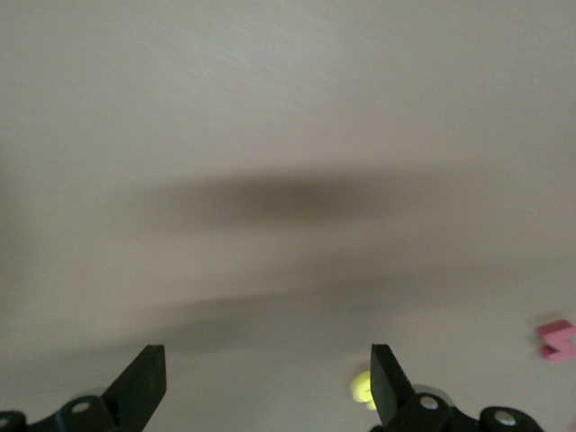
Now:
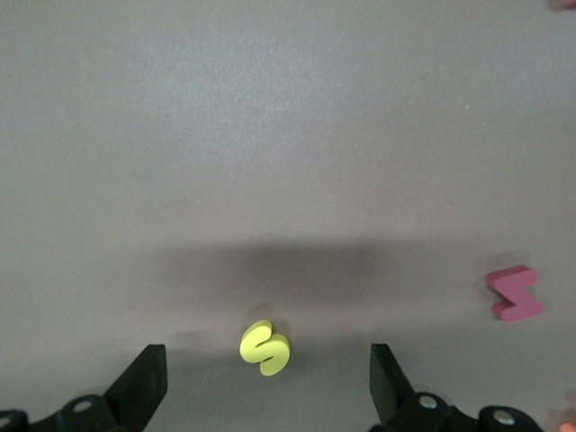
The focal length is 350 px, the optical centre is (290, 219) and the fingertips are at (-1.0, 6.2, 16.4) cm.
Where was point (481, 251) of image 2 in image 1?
[533, 312]
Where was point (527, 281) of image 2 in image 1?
[569, 334]
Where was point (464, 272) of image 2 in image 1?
[517, 324]
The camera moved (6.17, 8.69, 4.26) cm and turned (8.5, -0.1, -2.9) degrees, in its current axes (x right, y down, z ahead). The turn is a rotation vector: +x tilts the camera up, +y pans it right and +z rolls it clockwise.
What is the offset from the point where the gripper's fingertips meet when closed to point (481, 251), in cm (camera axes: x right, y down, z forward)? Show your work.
Match in image 1: (533, 312)
Lens distortion: small
With the camera's turn undone = (533, 312) rotated by (-8.5, 0.1, 2.9) degrees = (541, 384)
Parallax in y = 384 - 251 = 133 px
Pixels from centre = 384 - 219 = 165 px
Depth = (focal length × move down - pixels from centre × move ahead) / parallax = (350 × 8.69 - 165 × 4.26) / 133 = (3041.5 - 702.9) / 133 = 2338.6 / 133 = 17.6 cm
Right of the camera = (x - centre x) × depth / focal length = (481 - 290) × 17.6 / 350 = 9.6 cm
Down from the camera = (y - centre y) × depth / focal length = (251 - 219) × 17.6 / 350 = 1.6 cm
Offset = (right, down, depth) - fingertips = (9.6, 1.6, 17.6) - (-1.0, 6.2, 16.4) = (10.6, -4.6, 1.2) cm
If I closed now, would that point be between the fingertips? no
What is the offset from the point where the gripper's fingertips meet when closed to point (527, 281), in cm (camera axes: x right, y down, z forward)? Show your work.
Match in image 1: (569, 334)
Lens distortion: small
With the camera's turn undone = (569, 334) rotated by (-8.5, 0.1, 2.9) degrees = (581, 411)
Parallax in y = 411 - 281 = 130 px
Pixels from centre = 411 - 219 = 192 px
Depth = (focal length × move down - pixels from centre × move ahead) / parallax = (350 × 8.69 - 192 × 4.26) / 130 = (3041.5 - 817.92) / 130 = 2223.58 / 130 = 17.1 cm
Right of the camera = (x - centre x) × depth / focal length = (527 - 290) × 17.1 / 350 = 11.6 cm
Down from the camera = (y - centre y) × depth / focal length = (281 - 219) × 17.1 / 350 = 3.0 cm
Offset = (right, down, depth) - fingertips = (11.6, 3.0, 17.1) - (-1.0, 6.2, 16.4) = (12.6, -3.2, 0.7) cm
If I closed now, would that point be between the fingertips? no
